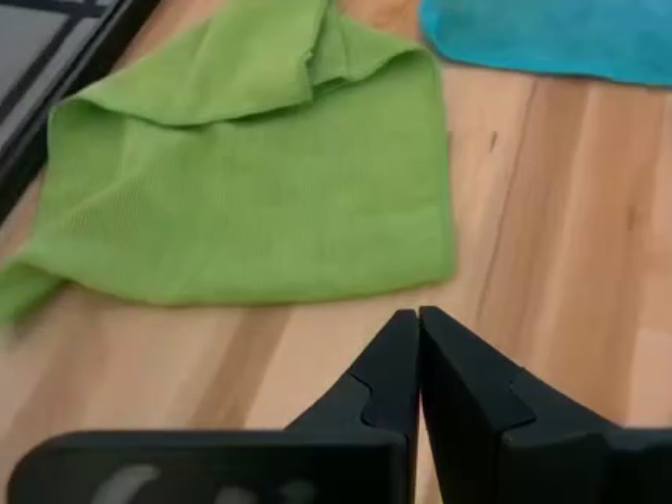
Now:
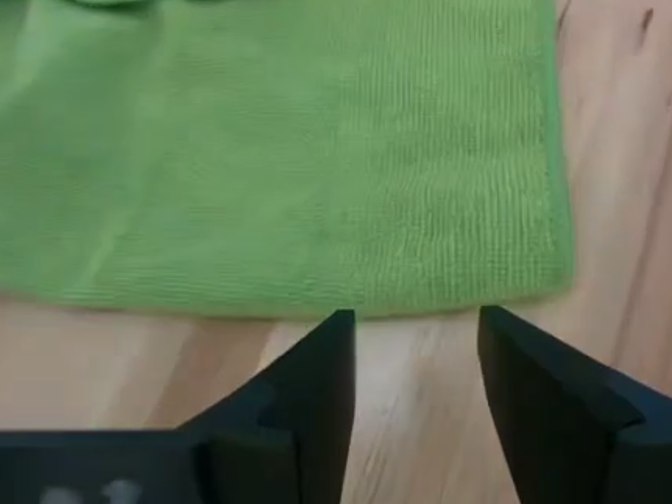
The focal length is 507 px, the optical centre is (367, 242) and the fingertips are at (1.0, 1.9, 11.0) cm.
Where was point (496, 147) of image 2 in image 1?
[416, 206]
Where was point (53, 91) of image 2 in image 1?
[152, 178]
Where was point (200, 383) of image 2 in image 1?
[251, 348]
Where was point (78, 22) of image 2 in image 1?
[163, 137]
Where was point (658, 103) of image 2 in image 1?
[501, 179]
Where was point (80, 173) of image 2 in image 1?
[171, 226]
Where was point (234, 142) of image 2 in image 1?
[265, 206]
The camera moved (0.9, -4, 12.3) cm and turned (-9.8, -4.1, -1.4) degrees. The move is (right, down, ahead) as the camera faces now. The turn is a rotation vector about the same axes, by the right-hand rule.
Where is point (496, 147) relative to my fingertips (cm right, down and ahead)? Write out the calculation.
In image 1: (416, 206)
Lens distortion: small
Without the rotation = (416, 206) rotated by (9.8, 4.1, 1.4) degrees = (457, 118)
Parallax in x = 457 - 496 = -39 px
Pixels from centre = 457 - 367 = 90 px
Depth = (focal length * move right - pixels from centre * move ahead) / parallax = (507 * 0.9 - 90 * 12.3) / (-39) = (456.3 - 1107) / (-39) = -650.7 / (-39) = 16.7 cm
Right of the camera = (x - centre x) * depth / focal length = (496 - 367) * 16.7 / 507 = 4.2 cm
Down from the camera = (y - centre y) * depth / focal length = (147 - 242) * 16.7 / 507 = -3.1 cm
Offset = (right, down, depth) - fingertips = (4.2, -3.1, 16.7) - (1.0, 1.9, 11.0) = (3.2, -5.0, 5.7) cm
Is that point where the fingertips would close? no
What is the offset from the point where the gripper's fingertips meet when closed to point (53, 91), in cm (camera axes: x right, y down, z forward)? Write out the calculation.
In image 1: (152, 178)
Lens distortion: small
Without the rotation = (152, 178) rotated by (9.8, 4.1, 1.4) degrees = (189, 85)
Parallax in x = 189 - 53 = 136 px
Pixels from centre = 189 - 367 = -178 px
Depth = (focal length * move right - pixels from centre * move ahead) / parallax = (507 * 0.9 - (-178) * 12.3) / 136 = (456.3 - (-2189.4)) / 136 = 2645.7 / 136 = 19.5 cm
Right of the camera ~ -12.2 cm
Down from the camera ~ -5.9 cm
Offset = (right, down, depth) - fingertips = (-12.2, -5.9, 19.5) - (1.0, 1.9, 11.0) = (-13.2, -7.8, 8.5) cm
Is that point where the fingertips would close? no
